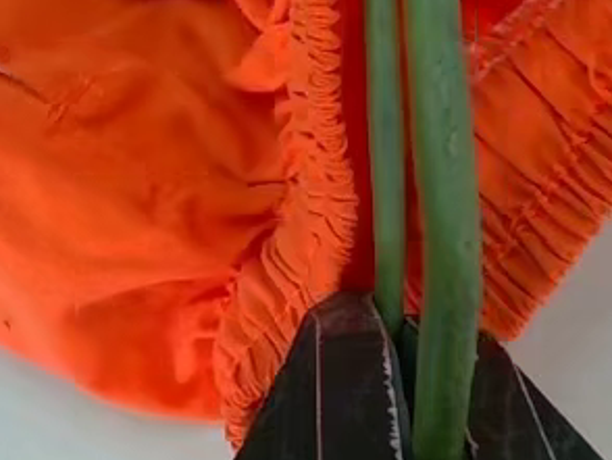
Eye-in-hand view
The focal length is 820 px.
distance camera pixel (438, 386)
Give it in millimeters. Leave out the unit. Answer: 67
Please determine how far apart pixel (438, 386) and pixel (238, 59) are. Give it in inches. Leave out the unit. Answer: 2.9
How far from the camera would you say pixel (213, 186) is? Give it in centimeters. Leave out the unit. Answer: 11.9
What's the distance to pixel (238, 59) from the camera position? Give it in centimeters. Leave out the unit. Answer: 12.5
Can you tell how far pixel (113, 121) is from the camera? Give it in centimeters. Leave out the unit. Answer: 12.5
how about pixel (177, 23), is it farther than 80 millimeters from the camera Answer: yep
